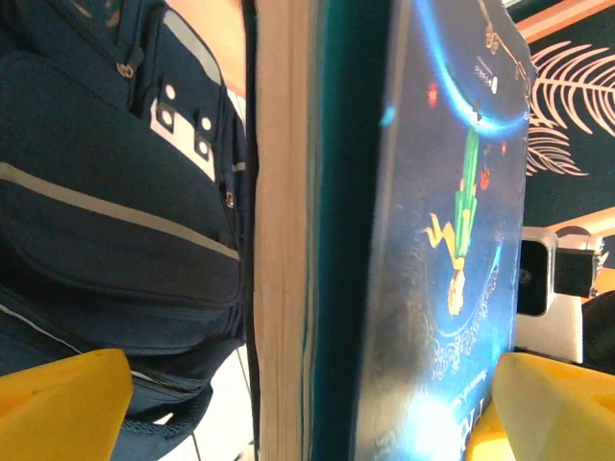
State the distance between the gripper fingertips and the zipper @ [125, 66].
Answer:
The gap is 346 mm.
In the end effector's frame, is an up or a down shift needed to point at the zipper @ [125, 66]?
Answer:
Shift up.
